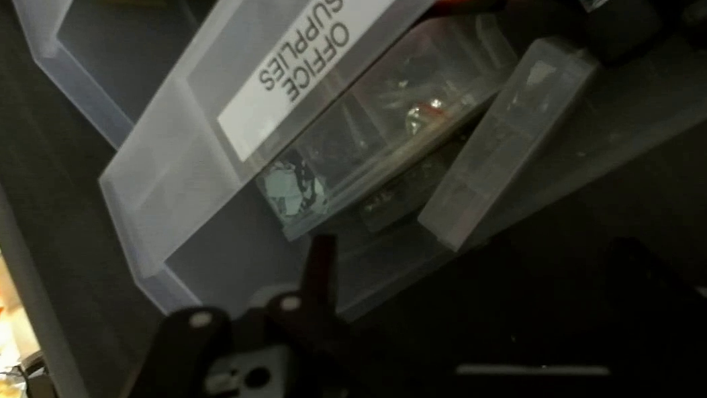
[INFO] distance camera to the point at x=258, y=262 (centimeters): 25
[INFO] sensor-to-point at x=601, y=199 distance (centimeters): 38
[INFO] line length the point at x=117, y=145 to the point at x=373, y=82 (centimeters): 13
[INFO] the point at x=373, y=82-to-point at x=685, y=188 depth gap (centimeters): 14
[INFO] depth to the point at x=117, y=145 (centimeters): 24
